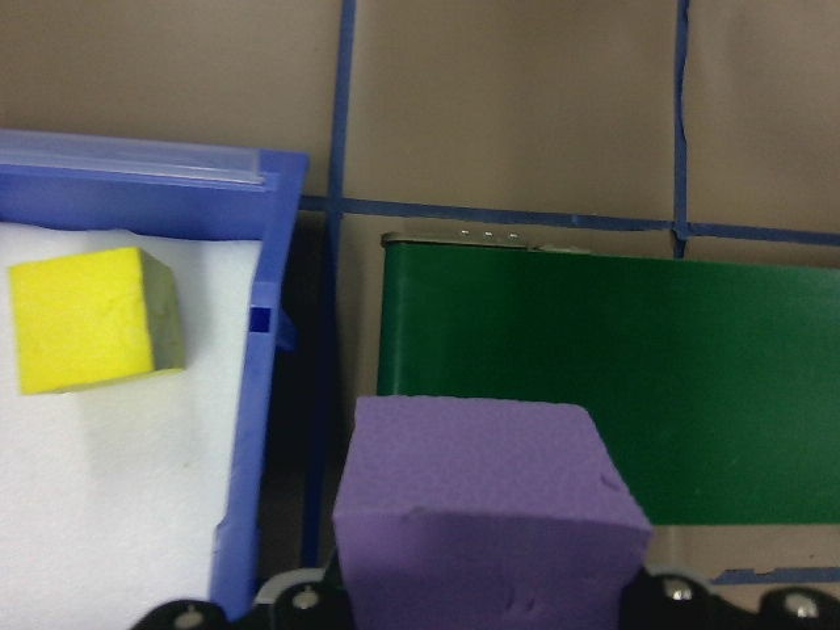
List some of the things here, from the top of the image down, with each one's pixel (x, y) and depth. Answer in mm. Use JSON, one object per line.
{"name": "blue plastic bin", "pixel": [58, 181], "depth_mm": 321}
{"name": "yellow foam block", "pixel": [91, 319], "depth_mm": 285}

